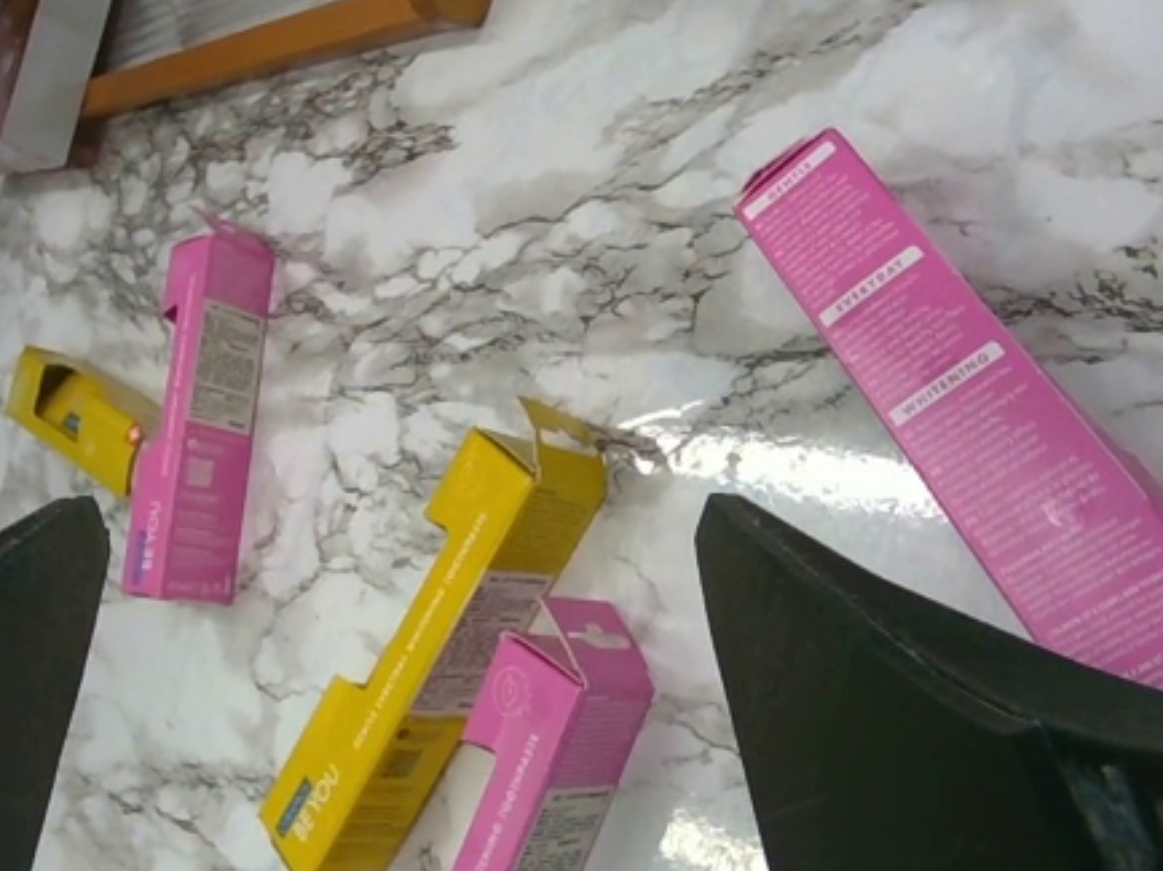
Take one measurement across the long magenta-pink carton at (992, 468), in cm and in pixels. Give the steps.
Real size ≈ 3.3 cm
Opposite edges: (945, 508), (1072, 402)
Apparent size = √((1072 - 945)² + (508 - 402)²) = 165 px
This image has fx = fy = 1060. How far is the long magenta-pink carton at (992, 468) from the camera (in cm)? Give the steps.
Depth = focal length × real size / apparent size = 1060 × 3.3 / 165 = 21.2 cm
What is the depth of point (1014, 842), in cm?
6.8
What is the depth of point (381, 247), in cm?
43.5
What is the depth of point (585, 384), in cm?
34.5
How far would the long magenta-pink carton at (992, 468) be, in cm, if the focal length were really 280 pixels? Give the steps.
Depth = focal length × real size / apparent size = 280 × 3.3 / 165 = 5.6 cm
